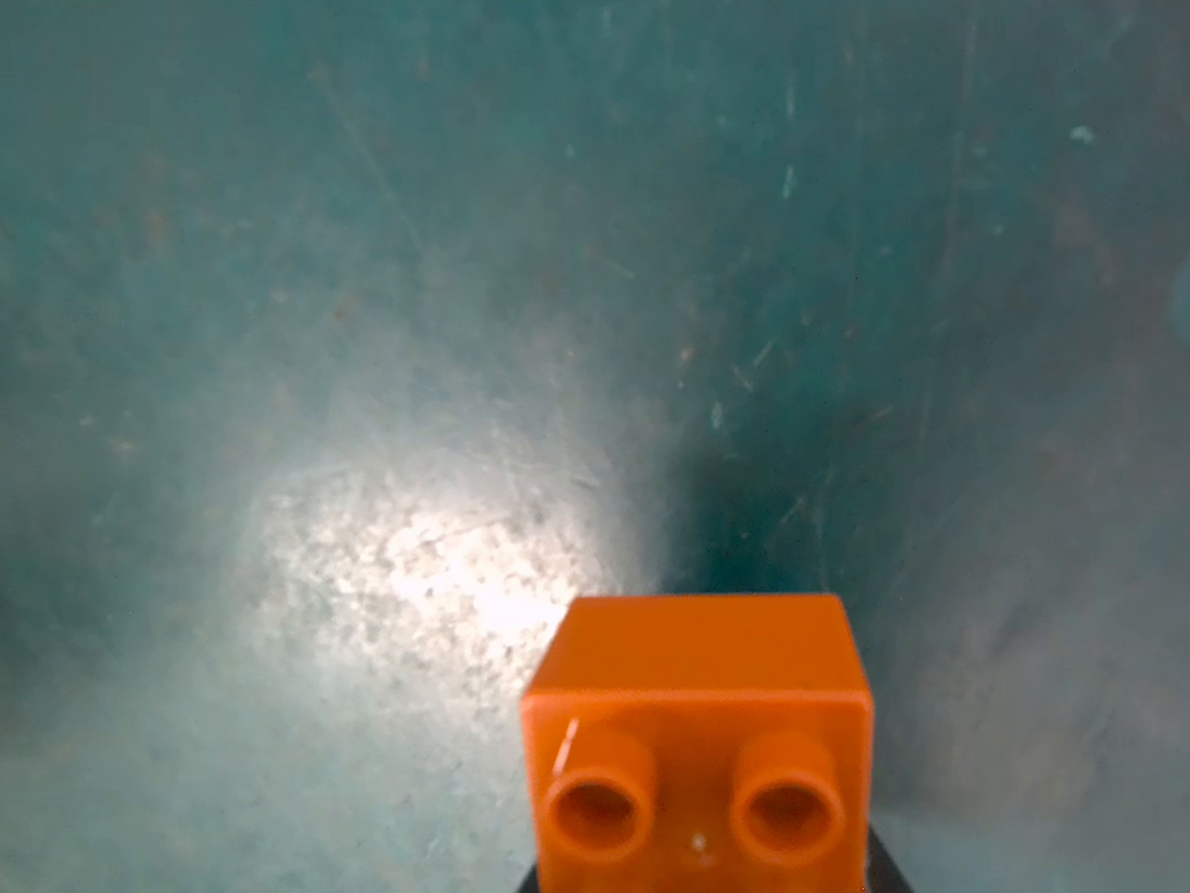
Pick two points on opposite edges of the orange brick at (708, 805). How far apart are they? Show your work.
True size ≈ 3.2 cm
Edges: (532, 805), (868, 805)
Apparent size = 868 − 532 = 336 px
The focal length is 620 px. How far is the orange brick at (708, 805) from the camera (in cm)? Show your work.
Depth = focal length × true size / apparent size = 620 × 3.2 / 336 = 5.9 cm
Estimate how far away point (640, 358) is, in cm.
8.8
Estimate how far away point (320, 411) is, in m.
0.09
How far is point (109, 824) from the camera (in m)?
0.12
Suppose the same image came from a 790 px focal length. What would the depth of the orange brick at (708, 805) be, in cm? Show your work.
Depth = focal length × true size / apparent size = 790 × 3.2 / 336 = 7.5 cm
